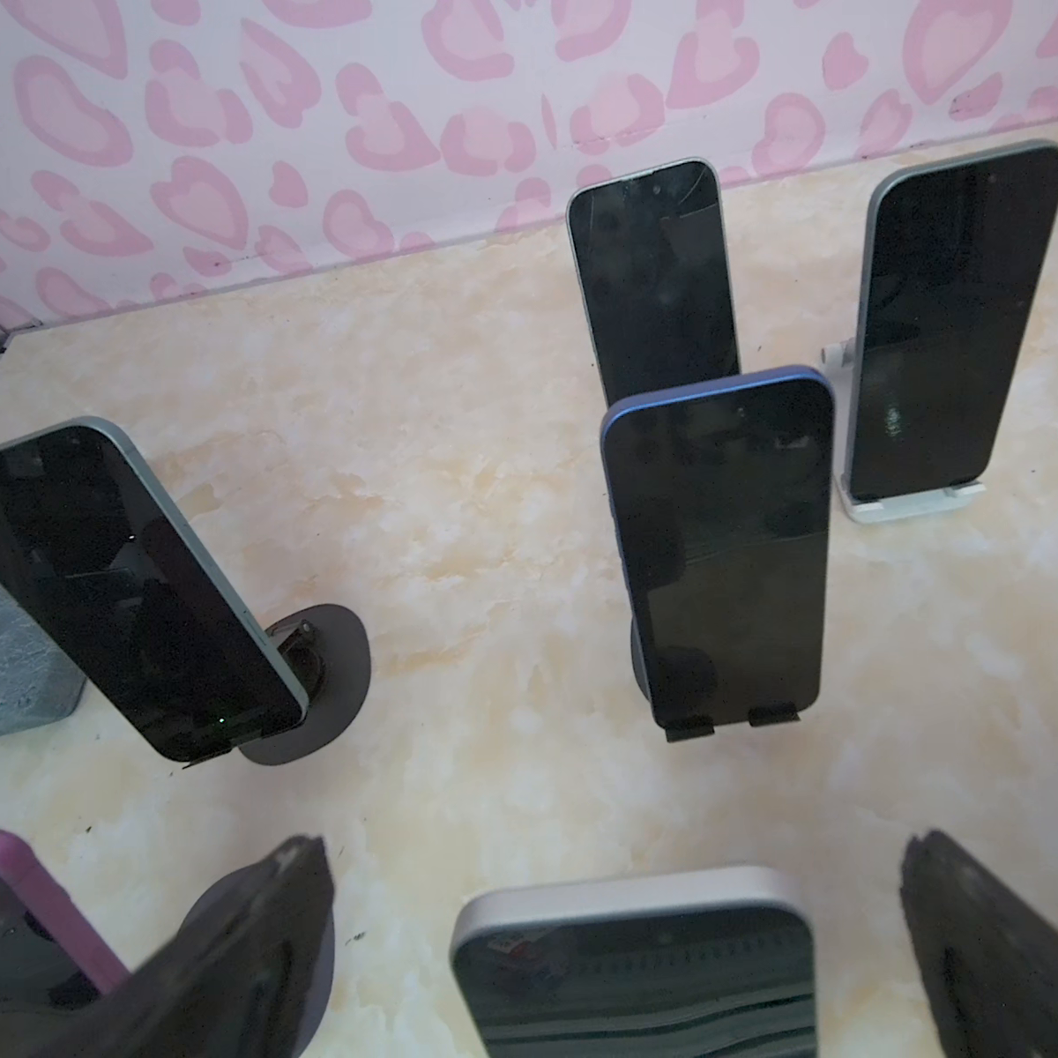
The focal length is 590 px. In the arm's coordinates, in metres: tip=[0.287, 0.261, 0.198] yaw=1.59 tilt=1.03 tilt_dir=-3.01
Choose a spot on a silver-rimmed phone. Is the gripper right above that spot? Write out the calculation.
Silver-rimmed phone: pixel (631, 972)
Spot straight below the gripper: (633, 879)
Gap right in the image ≈ -0.002 m
Gap up in the image ≈ -0.014 m
Image right, in the arm's axes = (cos(yaw), sin(yaw)) = (cos(1.59), sin(1.59)) = (-0.019, 1.000)
Image up, in the arm's axes = (-sin(yaw), cos(yaw)) = (-1.000, -0.019)
Move = gap right · image right + gap up · image up = -0.002 · (-0.019, 1.000) + (-0.014) · (-1.000, -0.019) = (0.014, -0.002) m
Target = tip + move = (0.287, 0.261) + (0.014, -0.002) = (0.301, 0.259) m
Distance to move = √(0.014² + (-0.002)²) = 0.014 m
Lined up (within 0.02 m)? 0.014 < 0.02, so yes
